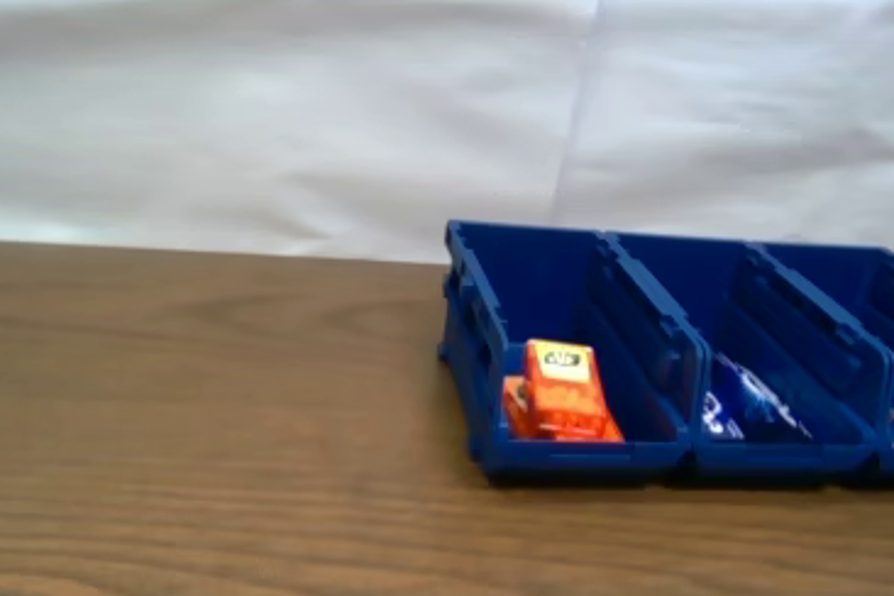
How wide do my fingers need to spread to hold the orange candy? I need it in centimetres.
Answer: I'd estimate 5.0 centimetres.
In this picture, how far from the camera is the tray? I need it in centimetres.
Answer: Estimated at 42.6 centimetres.
